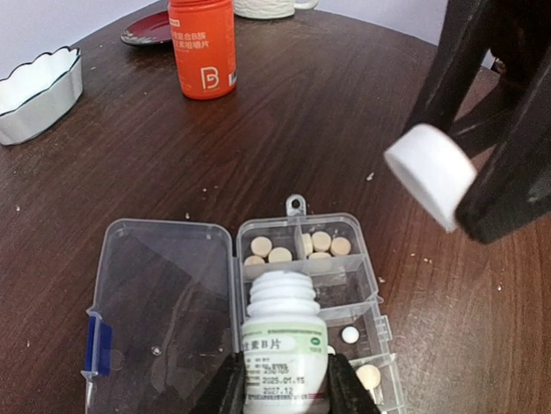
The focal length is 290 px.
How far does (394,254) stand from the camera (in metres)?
0.161

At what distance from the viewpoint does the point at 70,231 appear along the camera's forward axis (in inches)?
6.41

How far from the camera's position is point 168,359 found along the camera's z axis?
0.403ft

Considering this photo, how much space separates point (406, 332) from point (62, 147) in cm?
29.6

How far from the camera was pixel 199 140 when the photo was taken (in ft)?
0.700

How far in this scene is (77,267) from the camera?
0.487 ft

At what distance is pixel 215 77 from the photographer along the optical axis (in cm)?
22.9

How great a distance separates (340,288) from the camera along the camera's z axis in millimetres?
146

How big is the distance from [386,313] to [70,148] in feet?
0.885

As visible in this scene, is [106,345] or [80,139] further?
[80,139]

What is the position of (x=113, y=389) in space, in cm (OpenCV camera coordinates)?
(-8.1, 8.9, 11.0)

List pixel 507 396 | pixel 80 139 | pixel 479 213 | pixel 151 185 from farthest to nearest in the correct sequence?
pixel 80 139, pixel 151 185, pixel 507 396, pixel 479 213

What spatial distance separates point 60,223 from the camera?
0.166 m

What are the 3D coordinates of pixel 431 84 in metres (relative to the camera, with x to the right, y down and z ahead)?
(0.041, -0.033, 0.067)

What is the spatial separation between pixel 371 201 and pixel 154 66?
27.8 cm

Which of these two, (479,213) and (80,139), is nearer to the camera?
(479,213)

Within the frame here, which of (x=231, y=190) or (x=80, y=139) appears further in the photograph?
(x=80, y=139)

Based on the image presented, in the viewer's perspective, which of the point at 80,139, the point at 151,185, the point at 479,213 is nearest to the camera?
the point at 479,213

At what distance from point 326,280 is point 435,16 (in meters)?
0.514

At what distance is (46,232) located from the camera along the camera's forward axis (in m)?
0.161

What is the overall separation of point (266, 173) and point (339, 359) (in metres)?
0.135

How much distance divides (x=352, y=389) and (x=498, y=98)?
0.339 feet

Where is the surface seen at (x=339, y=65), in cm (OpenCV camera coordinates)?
(7.1, -15.7, 29.6)
